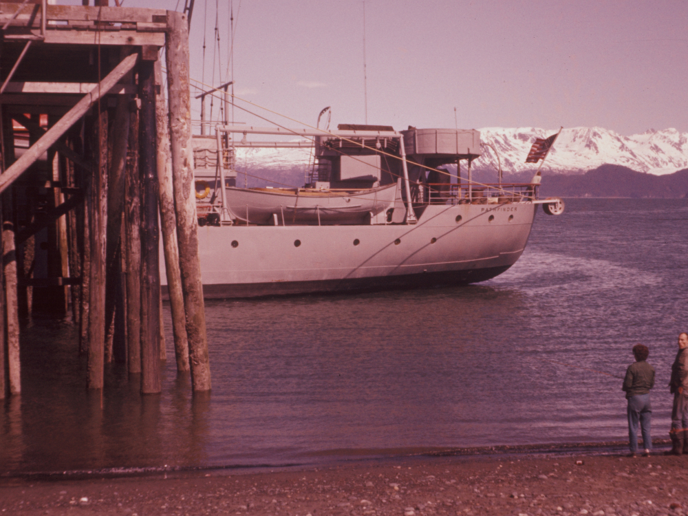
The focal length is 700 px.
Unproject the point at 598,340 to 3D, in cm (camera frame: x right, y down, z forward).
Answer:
(874, 282, 2386)

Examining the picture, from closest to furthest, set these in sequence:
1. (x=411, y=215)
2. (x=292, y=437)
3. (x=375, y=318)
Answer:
(x=292, y=437)
(x=375, y=318)
(x=411, y=215)

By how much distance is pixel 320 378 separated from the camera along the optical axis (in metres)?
17.5

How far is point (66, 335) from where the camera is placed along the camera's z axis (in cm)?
2210

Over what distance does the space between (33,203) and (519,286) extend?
2897 centimetres

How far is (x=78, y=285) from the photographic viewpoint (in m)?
18.1

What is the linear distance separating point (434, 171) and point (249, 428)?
25400 millimetres

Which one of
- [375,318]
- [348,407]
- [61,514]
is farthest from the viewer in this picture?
[375,318]

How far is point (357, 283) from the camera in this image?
3404 centimetres

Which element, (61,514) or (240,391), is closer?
(61,514)

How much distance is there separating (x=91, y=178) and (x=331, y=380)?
743cm

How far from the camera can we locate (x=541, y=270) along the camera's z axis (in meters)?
51.8

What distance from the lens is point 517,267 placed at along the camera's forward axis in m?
53.6

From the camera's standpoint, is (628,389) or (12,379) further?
(12,379)

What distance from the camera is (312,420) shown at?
13.6m

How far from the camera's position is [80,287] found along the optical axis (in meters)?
18.8

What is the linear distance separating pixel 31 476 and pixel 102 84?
6069 millimetres

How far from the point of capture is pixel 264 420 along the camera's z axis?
13544 mm

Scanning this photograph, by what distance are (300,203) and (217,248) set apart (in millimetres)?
4402

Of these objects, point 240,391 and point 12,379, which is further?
point 240,391

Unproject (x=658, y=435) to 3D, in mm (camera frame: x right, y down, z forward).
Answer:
(5612, 3160, 12396)

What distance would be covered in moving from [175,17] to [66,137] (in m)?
8.16

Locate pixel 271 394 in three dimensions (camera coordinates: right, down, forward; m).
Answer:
(-1.60, 3.02, 15.75)
